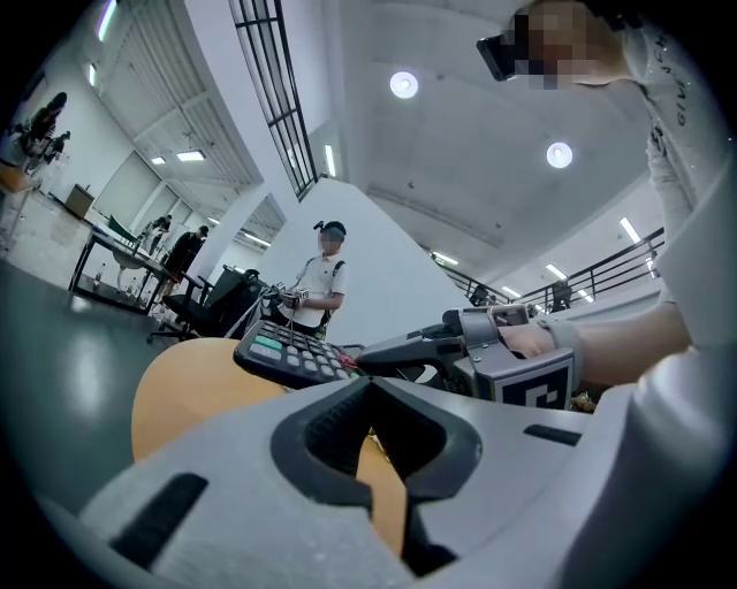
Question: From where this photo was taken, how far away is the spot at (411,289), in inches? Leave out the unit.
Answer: 103.1

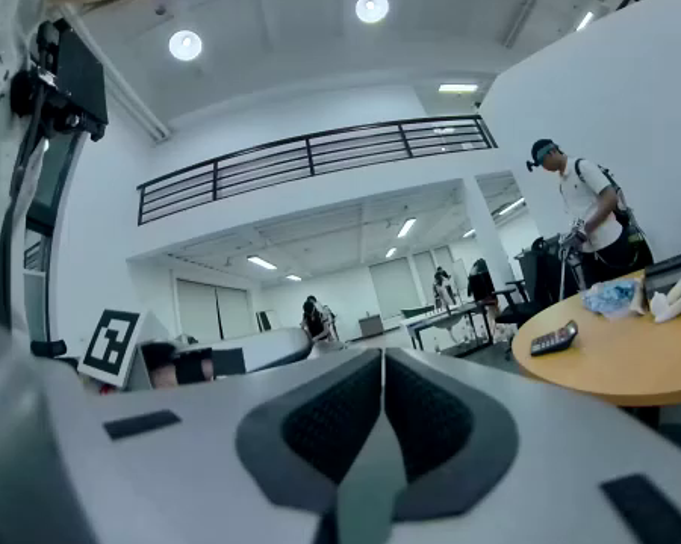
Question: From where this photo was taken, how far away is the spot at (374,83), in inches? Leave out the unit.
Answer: 129.6

